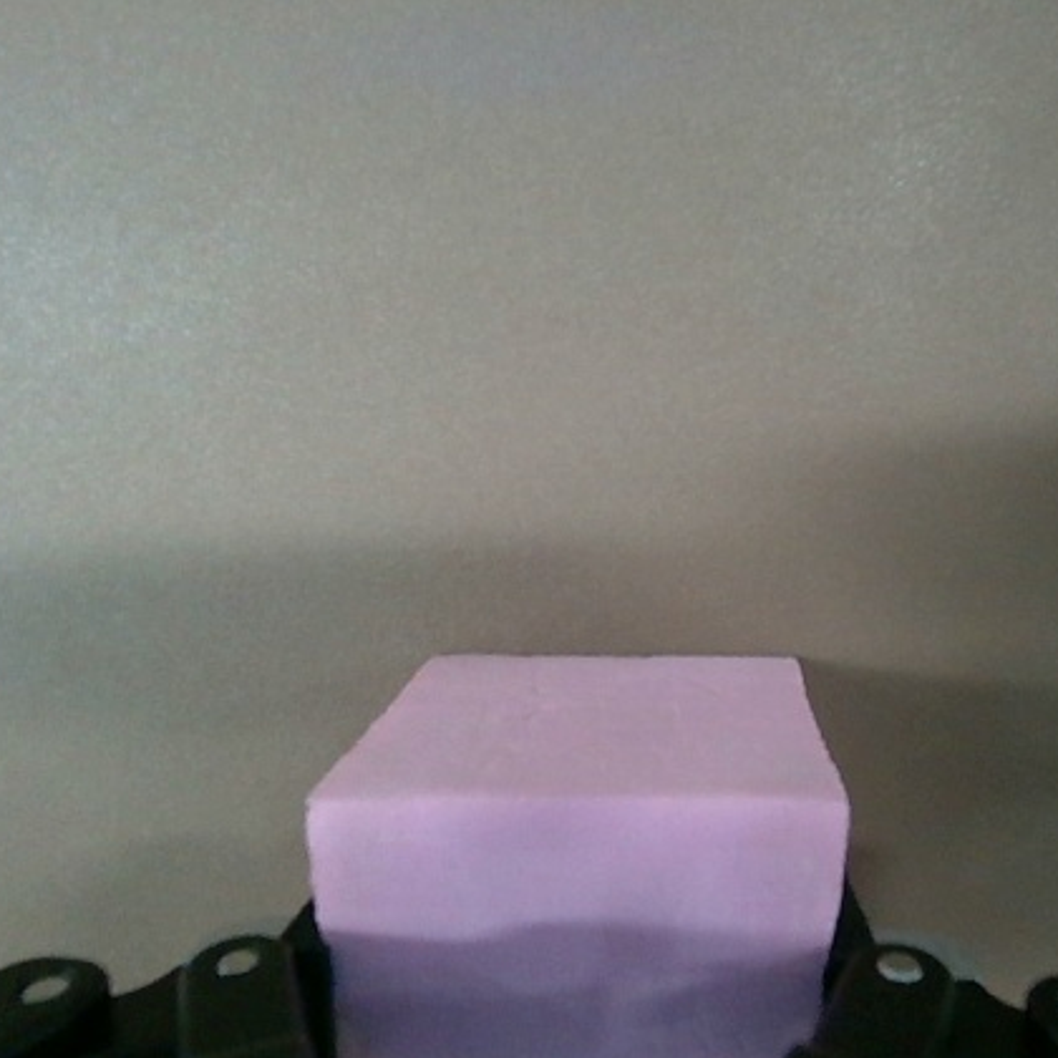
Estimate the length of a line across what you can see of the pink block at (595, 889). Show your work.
Actual size ≈ 6.4 cm
Opposite edges: (316, 889), (840, 889)
Size in the image = 840 − 316 = 524 px
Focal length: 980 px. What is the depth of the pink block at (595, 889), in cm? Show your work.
Depth = focal length × actual size / size in the image = 980 × 6.4 / 524 = 12.0 cm
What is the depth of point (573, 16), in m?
0.152
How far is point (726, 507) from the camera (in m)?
0.162
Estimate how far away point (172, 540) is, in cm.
16.4
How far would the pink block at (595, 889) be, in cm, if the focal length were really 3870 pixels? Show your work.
Depth = focal length × actual size / size in the image = 3870 × 6.4 / 524 = 47.3 cm
